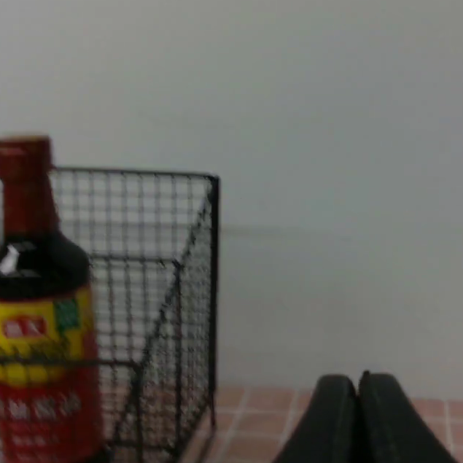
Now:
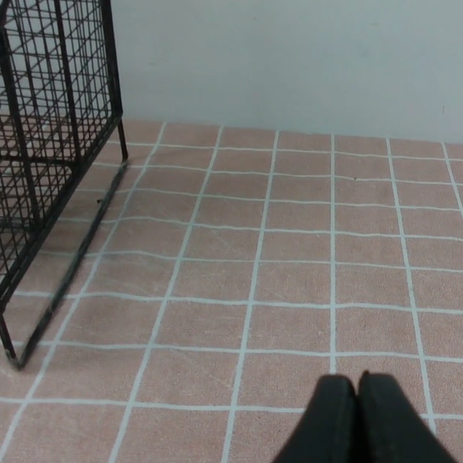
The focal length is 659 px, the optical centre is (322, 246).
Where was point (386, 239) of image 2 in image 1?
out of view
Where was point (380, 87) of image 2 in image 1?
[436, 355]
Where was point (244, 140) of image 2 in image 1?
hidden
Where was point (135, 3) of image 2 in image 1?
[228, 292]
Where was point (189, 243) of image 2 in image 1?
out of view
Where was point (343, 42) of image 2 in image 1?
[401, 320]
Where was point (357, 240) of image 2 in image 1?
out of view
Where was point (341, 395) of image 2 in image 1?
on the gripper
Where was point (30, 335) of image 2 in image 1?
out of view
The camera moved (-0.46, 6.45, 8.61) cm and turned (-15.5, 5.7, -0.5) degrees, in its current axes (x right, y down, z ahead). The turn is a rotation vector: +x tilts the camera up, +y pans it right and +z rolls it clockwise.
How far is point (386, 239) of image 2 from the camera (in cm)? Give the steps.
Match in image 1: out of view, so can't triangulate
Depth by eye ≈ 43.6 cm
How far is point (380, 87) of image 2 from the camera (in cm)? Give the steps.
Match in image 1: (436, 355)
Lens distortion: small
With the camera's turn undone = (436, 355) rotated by (15.5, -5.7, 0.5) degrees = (368, 176)
Shift in y = 176 − 87 = 89 px
Pixels from centre = 176 − 246 = -70 px
Depth = (focal length × move down − pixels from centre × move ahead) ÷ shift = (659 × 6.45 − (-70) × 8.61) ÷ 89 = (4250.55 − (-602.7)) ÷ 89 = 4853.25 ÷ 89 = 54.5 cm
